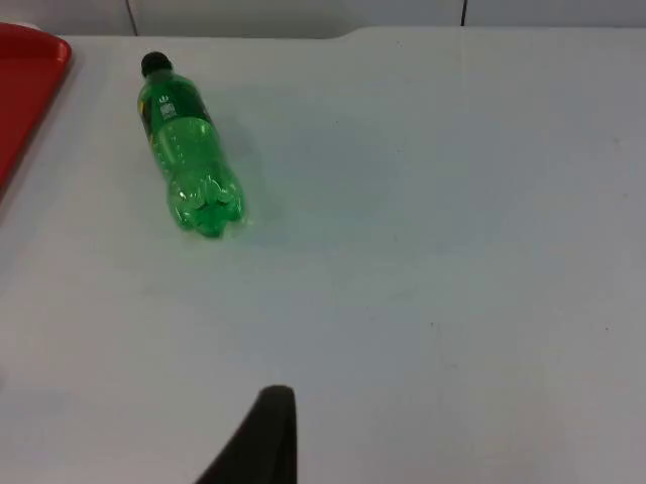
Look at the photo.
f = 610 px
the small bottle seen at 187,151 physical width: 5.8 centimeters
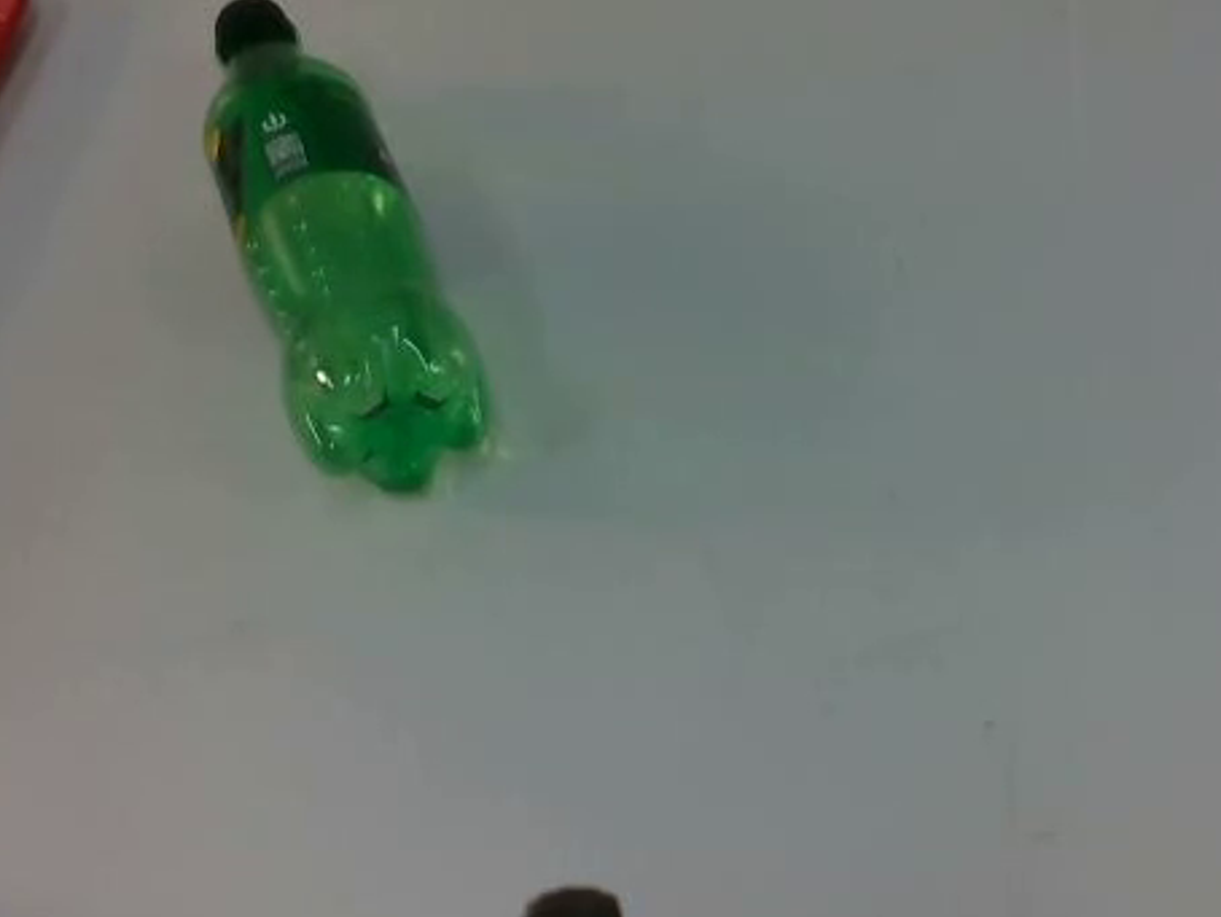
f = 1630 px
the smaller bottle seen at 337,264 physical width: 5.9 centimeters
